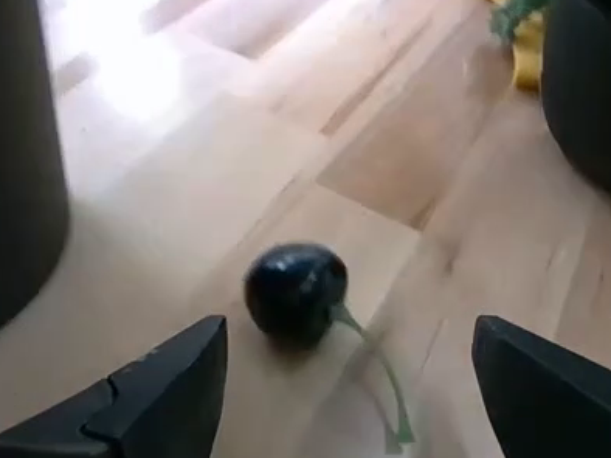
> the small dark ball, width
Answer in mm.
around 22 millimetres
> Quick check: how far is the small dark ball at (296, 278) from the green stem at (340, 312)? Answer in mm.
around 18 millimetres
